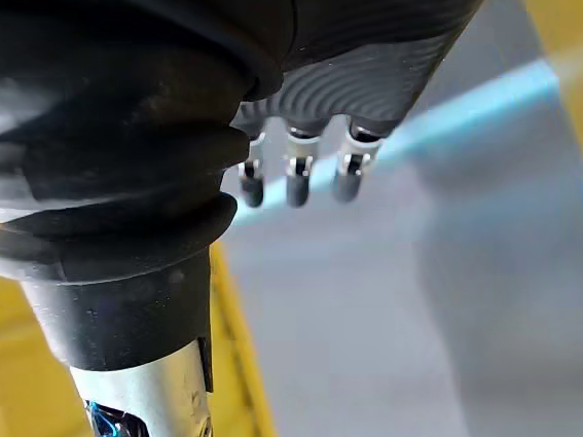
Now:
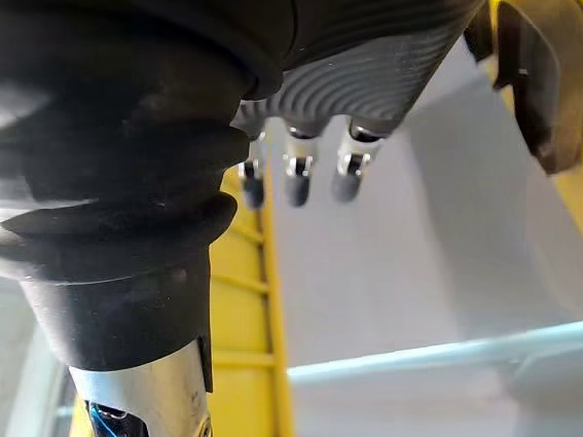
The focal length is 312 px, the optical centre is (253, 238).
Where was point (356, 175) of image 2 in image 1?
on the gripper
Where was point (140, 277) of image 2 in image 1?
on the gripper
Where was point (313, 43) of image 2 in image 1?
on the gripper
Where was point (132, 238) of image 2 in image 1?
on the gripper
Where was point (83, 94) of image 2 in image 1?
on the gripper
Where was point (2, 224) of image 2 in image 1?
on the gripper
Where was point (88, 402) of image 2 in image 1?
on the gripper
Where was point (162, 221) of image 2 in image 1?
on the gripper
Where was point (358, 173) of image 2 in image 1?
on the gripper
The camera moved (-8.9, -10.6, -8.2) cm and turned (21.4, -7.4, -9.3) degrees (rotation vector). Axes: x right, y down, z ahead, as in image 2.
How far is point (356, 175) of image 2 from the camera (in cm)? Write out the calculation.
In image 1: it moves with the camera, so can't triangulate
Depth ≈ 16.7 cm
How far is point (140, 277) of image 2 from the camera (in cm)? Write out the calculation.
In image 1: it moves with the camera, so can't triangulate
Depth ≈ 6.9 cm
